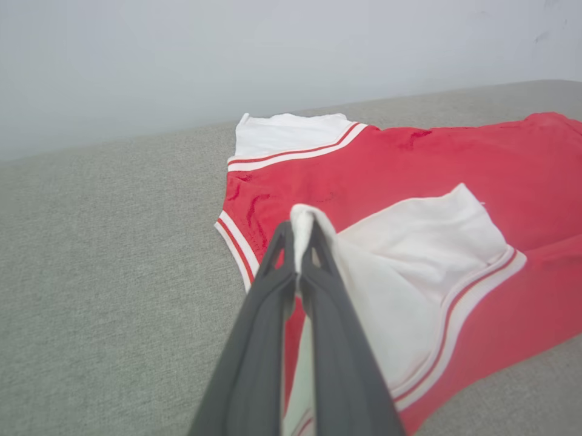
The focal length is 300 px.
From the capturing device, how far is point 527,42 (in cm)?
58.4

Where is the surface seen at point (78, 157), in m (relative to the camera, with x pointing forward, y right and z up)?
(0.347, -0.244, 0.070)

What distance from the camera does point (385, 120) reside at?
382 millimetres

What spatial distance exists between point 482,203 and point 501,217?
0.81 inches

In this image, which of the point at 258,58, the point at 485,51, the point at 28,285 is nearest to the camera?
the point at 28,285

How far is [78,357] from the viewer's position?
197mm

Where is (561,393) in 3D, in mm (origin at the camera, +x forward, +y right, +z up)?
(181, 180, -118)

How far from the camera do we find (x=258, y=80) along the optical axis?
1.655 feet

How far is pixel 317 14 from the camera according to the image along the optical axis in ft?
1.478

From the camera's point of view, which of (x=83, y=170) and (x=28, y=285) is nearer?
(x=28, y=285)

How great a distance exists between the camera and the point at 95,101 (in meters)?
0.464

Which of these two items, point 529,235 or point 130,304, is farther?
point 529,235

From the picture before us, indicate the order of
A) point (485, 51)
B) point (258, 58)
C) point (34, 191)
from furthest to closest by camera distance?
point (485, 51), point (258, 58), point (34, 191)

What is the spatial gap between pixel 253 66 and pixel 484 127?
0.362 meters

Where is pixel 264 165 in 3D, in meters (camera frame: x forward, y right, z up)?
(0.300, -0.026, 0.054)

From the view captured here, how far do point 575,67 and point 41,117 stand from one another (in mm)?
1160

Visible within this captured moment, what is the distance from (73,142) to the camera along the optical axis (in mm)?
500

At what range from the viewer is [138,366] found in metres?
0.193

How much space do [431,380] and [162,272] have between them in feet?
0.665

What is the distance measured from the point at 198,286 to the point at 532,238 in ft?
0.943

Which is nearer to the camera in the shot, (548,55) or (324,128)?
(324,128)

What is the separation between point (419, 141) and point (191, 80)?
1.205 feet

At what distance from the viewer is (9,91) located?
1.389 ft
